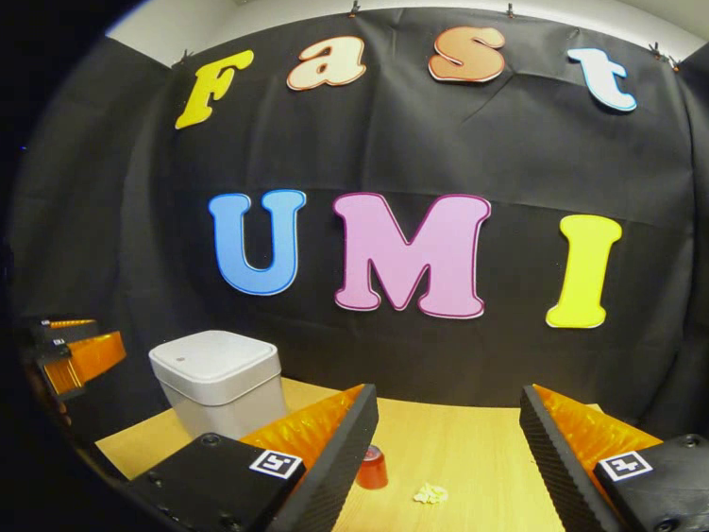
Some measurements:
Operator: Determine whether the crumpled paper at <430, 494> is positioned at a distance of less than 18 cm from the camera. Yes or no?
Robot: no
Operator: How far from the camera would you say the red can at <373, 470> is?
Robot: Looks like 41.7 cm.
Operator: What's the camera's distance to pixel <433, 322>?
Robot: The camera is 67.8 cm from pixel <433, 322>.
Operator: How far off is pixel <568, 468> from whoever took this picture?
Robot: Looks like 5.4 cm.
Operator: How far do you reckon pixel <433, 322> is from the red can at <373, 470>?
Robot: It comes to 40.3 cm.
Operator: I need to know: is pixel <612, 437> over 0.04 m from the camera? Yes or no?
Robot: yes
